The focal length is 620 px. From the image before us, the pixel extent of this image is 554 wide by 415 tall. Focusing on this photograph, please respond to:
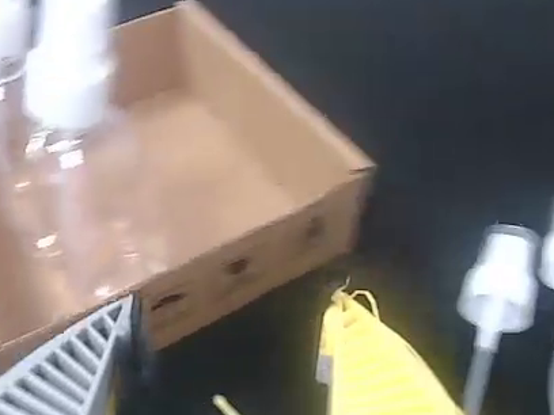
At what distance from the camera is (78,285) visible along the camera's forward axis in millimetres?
287

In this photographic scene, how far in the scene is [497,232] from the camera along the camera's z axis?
0.996ft

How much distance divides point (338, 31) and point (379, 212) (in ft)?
0.534

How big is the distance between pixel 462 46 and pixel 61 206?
26.6cm

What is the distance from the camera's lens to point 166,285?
0.812 feet

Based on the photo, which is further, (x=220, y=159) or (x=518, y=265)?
(x=220, y=159)

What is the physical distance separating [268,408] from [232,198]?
0.114m

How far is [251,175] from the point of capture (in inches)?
13.09

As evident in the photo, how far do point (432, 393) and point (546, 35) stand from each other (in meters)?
0.364

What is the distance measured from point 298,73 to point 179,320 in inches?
7.56

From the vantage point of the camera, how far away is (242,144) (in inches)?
13.60

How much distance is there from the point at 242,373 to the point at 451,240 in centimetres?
11.7

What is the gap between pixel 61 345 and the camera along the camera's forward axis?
0.335 feet

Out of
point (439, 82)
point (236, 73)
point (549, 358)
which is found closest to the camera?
point (549, 358)

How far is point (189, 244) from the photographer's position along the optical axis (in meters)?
0.299

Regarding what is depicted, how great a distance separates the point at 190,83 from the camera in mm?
379

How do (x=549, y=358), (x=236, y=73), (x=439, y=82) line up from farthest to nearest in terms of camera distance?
(x=439, y=82) > (x=236, y=73) > (x=549, y=358)

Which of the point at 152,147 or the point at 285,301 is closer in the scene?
the point at 285,301

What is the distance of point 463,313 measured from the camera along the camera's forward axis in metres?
0.276

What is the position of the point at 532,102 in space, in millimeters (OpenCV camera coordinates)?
(142, -59, 365)

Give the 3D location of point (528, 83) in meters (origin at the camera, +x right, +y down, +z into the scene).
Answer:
(0.144, -0.072, 0.376)

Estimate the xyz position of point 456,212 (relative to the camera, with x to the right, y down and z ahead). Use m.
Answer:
(0.086, 0.002, 0.310)

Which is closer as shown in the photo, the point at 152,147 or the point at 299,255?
the point at 299,255
